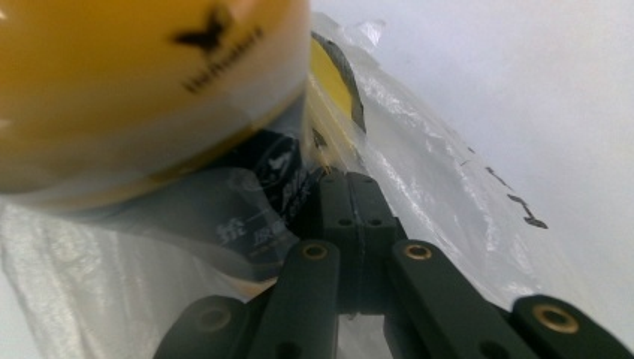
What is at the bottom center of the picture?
A black robotic gripper
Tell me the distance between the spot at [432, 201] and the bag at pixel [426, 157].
2.3 cm
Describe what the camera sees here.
A dark gripper with brass-colored fasteners reaches toward a clear plastic bag on a white surface. A blurry yellow-orange container with a dark bird-like logo is close to the camera, and a dark package with pale printed characters is behind it. Some black marks are visible on the white surface to the right.
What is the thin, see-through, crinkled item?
It is a clear plastic bag.
